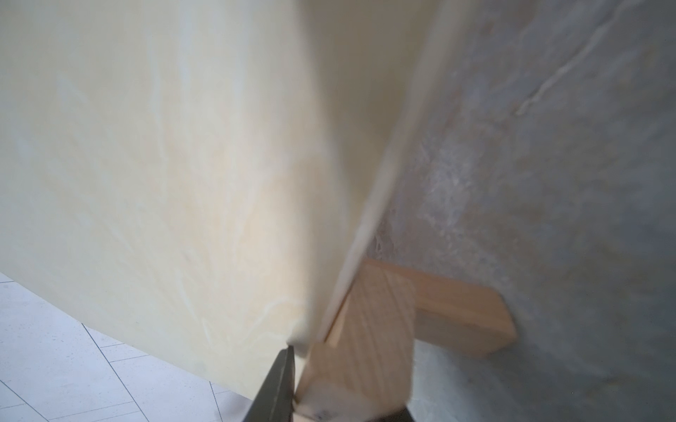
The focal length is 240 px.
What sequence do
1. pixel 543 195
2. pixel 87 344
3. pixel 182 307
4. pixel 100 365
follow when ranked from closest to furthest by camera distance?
1. pixel 543 195
2. pixel 182 307
3. pixel 87 344
4. pixel 100 365

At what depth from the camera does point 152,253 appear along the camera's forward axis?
67 mm

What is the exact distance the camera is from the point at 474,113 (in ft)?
0.267

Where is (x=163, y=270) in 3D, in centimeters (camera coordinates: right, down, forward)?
(-5.0, 1.4, 7.2)

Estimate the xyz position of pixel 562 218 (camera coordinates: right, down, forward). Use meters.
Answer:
(0.058, -0.001, 0.058)

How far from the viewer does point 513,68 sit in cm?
6.8

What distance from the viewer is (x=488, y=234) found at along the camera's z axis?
0.258 ft

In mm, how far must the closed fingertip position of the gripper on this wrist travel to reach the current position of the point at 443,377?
52

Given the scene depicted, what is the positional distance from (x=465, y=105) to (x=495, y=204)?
0.116ft

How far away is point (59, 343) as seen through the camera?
1.092 feet

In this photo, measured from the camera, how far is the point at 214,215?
2.00 inches

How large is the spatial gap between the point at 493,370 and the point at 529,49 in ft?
0.299

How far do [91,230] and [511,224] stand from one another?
12.3 cm

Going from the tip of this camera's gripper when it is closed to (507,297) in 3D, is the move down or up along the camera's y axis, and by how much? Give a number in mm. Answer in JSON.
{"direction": "up", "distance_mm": 29}

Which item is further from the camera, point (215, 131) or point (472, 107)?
point (472, 107)

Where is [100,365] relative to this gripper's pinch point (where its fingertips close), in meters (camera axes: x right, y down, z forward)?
(-0.375, 0.169, 0.292)

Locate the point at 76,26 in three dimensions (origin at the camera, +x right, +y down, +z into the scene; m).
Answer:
(-0.041, -0.030, 0.039)

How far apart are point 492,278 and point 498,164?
34 mm

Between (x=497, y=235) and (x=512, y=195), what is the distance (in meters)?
0.013

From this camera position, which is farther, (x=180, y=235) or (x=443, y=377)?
(x=443, y=377)

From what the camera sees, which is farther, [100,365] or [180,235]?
[100,365]

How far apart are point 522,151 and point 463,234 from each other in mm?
32

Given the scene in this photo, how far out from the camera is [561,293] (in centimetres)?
5.9

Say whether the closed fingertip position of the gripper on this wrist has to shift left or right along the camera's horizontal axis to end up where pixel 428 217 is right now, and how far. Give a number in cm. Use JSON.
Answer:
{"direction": "right", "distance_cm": 4.5}

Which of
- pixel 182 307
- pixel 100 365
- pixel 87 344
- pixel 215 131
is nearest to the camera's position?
pixel 215 131

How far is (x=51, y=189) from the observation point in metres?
0.061

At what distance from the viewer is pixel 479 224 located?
8.2cm
